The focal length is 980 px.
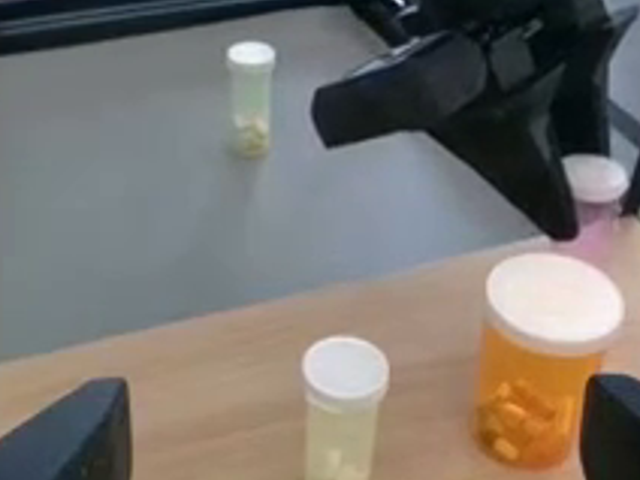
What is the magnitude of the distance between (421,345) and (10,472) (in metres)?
0.33

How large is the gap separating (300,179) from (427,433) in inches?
9.51

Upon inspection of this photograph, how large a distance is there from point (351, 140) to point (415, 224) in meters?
0.22

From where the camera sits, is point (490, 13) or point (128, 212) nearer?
point (490, 13)

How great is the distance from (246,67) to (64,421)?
1.614 ft

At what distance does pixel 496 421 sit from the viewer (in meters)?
0.35

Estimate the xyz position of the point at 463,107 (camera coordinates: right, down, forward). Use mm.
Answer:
(50, -47, 355)

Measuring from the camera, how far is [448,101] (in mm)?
315

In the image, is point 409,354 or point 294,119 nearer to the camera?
point 409,354

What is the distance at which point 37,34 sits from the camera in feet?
2.27

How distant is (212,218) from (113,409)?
448 mm

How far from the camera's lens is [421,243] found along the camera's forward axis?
533mm

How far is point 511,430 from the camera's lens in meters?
0.34

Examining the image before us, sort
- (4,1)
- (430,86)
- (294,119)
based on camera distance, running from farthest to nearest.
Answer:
(4,1)
(294,119)
(430,86)

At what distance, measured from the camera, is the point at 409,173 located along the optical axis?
22.99 inches

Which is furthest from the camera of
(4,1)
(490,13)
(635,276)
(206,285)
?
(4,1)

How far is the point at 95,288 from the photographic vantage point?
0.49m

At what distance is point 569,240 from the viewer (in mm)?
397

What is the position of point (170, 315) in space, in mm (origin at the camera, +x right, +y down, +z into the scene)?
(-73, 37, 477)

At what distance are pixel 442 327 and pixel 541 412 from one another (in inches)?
3.17

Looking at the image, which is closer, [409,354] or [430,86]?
[430,86]

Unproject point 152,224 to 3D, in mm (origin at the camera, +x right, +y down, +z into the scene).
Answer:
(-91, -8, 535)

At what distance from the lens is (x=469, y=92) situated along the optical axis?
1.065 ft
